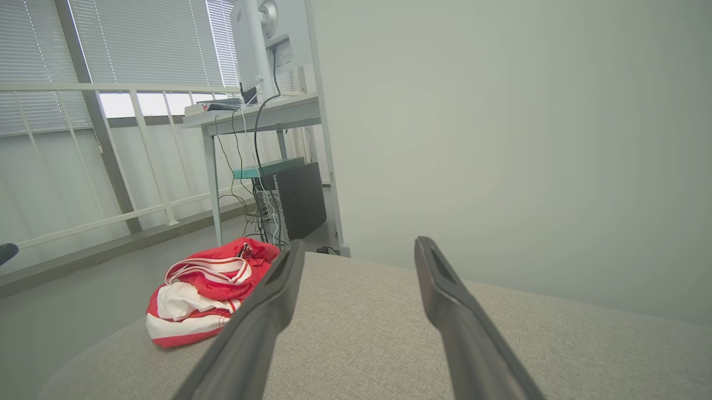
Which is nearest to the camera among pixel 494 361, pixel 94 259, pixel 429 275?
pixel 494 361

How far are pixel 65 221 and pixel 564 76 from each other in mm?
2467

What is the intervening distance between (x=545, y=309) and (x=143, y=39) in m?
2.600

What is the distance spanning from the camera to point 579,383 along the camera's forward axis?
24.4 centimetres

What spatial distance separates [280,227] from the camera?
1550 millimetres

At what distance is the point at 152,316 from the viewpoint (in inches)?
15.54

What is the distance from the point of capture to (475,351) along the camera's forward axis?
0.218 ft

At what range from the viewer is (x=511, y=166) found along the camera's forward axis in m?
0.608

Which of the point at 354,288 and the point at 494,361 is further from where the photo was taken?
the point at 354,288

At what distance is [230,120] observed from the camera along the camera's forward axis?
120.1 cm

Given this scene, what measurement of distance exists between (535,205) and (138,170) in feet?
7.676

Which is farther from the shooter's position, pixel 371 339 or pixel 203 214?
pixel 203 214

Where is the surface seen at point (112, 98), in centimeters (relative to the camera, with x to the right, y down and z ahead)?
(-157.2, -79.7, 170.7)

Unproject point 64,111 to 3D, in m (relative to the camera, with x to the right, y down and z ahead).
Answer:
(-1.693, -0.641, 1.513)

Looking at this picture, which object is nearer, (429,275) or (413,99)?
(429,275)

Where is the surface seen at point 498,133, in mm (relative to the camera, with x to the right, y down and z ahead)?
(315, -199, 605)

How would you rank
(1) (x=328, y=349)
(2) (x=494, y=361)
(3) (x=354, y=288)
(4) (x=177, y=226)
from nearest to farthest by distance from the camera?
(2) (x=494, y=361) < (1) (x=328, y=349) < (3) (x=354, y=288) < (4) (x=177, y=226)

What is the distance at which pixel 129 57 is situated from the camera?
5.709ft

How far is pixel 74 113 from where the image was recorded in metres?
1.573

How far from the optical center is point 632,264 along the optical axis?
1.716 ft

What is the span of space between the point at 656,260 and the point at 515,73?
1.496 feet

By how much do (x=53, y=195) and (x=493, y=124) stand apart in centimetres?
231.6

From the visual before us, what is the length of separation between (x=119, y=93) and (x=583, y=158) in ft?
7.971
